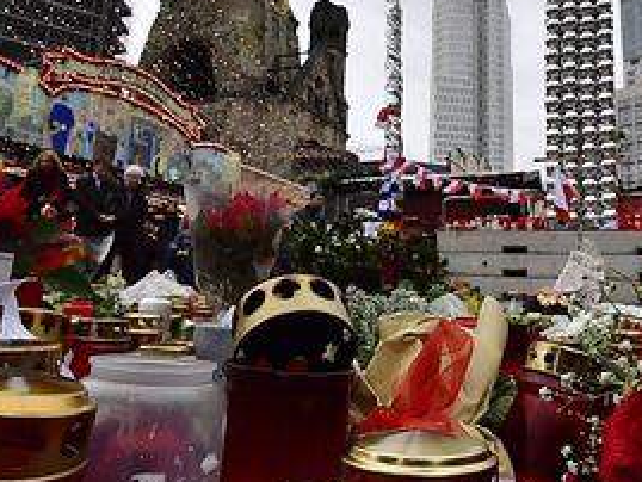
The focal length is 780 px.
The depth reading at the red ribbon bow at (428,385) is 52.1 centimetres.
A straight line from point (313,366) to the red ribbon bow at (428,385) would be 13.4 centimetres long.
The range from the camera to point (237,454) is 41.0 centimetres.
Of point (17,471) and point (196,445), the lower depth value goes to point (17,471).
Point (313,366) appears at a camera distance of 40.8 centimetres.
